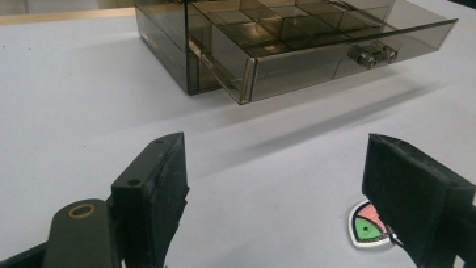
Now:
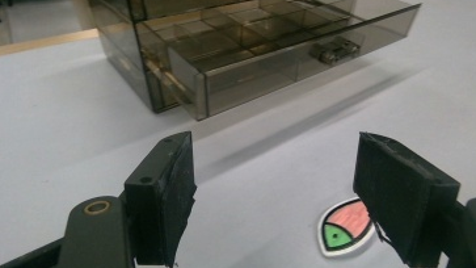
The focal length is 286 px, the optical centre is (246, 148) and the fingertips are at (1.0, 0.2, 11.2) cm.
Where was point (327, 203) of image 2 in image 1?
[358, 197]
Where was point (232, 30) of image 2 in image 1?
[273, 23]
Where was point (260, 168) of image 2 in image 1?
[291, 159]
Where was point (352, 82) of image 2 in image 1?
[379, 88]
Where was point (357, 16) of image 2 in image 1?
[390, 25]
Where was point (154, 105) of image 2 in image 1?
[188, 87]
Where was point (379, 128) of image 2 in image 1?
[406, 134]
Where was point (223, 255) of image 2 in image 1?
[256, 235]
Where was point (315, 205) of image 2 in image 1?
[346, 198]
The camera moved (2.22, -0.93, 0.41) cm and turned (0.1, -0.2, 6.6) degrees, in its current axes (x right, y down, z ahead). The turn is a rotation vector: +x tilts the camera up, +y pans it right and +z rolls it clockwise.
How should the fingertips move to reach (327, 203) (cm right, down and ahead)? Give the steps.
In image 1: (358, 197)
Lens distortion: small
Without the rotation = (358, 197) rotated by (-0.1, 0.2, -6.6) degrees = (364, 184)
Disparity in x = 364 − 327 = 37 px
Pixels from centre = 364 − 246 = 118 px
Depth = (focal length × move right − pixels from centre × move ahead) ÷ disparity = (286 × 2.22 − 118 × 0.41) ÷ 37 = (634.92 − 48.38) ÷ 37 = 586.54 ÷ 37 = 15.9 cm
Right of the camera = (x − centre x) × depth ÷ focal length = (327 − 246) × 15.9 ÷ 286 = 4.5 cm
Down from the camera = (y − centre y) × depth ÷ focal length = (203 − 148) × 15.9 ÷ 286 = 3.1 cm
Offset = (right, down, depth) − fingertips = (4.5, 3.1, 15.9) − (1.0, 0.2, 11.2) = (3.5, 2.9, 4.7) cm
Would closing now pinch that exact spot? no
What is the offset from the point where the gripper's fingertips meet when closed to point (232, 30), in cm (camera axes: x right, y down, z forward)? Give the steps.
In image 1: (273, 23)
Lens distortion: small
Without the rotation = (273, 23) rotated by (-0.1, 0.2, -6.6) degrees = (259, 21)
Disparity in x = 259 − 232 = 27 px
Pixels from centre = 259 − 246 = 13 px
Depth = (focal length × move right − pixels from centre × move ahead) ÷ disparity = (286 × 2.22 − 13 × 0.41) ÷ 27 = (634.92 − 5.33) ÷ 27 = 629.59 ÷ 27 = 23.3 cm
Right of the camera = (x − centre x) × depth ÷ focal length = (232 − 246) × 23.3 ÷ 286 = -1.1 cm
Down from the camera = (y − centre y) × depth ÷ focal length = (30 − 148) × 23.3 ÷ 286 = -9.6 cm
Offset = (right, down, depth) − fingertips = (-1.1, -9.6, 23.3) − (1.0, 0.2, 11.2) = (-2.1, -9.8, 12.1) cm
Would closing now pinch that exact spot? no
